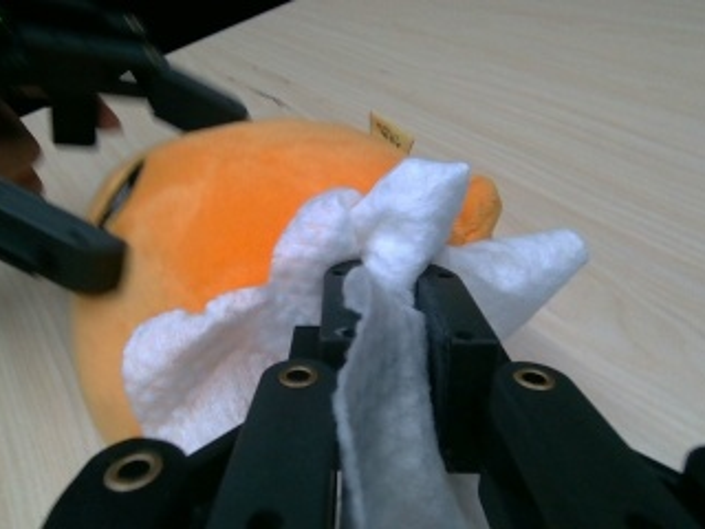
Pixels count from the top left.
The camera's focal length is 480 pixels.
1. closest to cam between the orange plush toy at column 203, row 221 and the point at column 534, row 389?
The point at column 534, row 389.
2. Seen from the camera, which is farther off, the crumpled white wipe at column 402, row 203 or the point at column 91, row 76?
The point at column 91, row 76.
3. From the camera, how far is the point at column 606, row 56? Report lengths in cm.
34.5 cm.
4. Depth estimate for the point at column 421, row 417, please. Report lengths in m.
0.076 m.
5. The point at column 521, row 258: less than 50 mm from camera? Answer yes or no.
No.
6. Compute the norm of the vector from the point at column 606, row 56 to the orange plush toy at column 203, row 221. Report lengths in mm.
347 mm.
